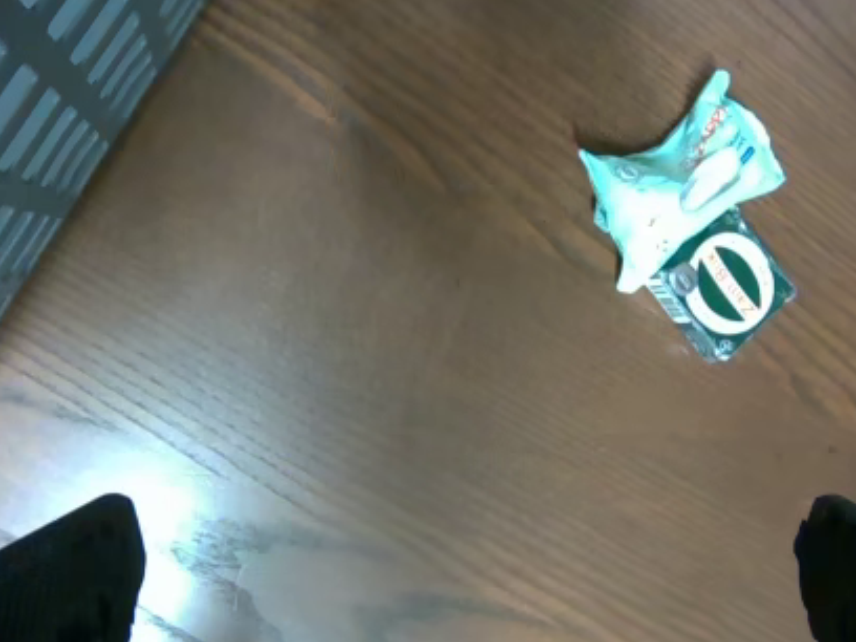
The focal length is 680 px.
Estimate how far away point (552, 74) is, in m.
0.376
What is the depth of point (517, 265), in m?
0.372
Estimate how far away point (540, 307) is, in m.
0.375
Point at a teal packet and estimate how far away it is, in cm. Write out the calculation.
Position in the image: (722, 286)
Edge pixels: (678, 324), (767, 251)
Size in the image = sqrt((767 - 678)**2 + (324 - 251)**2) = 115 px
Real size ~ 6.7 cm
Distance = focal length * real size / size in the image = 680 * 6.7 / 115 = 39.6 cm
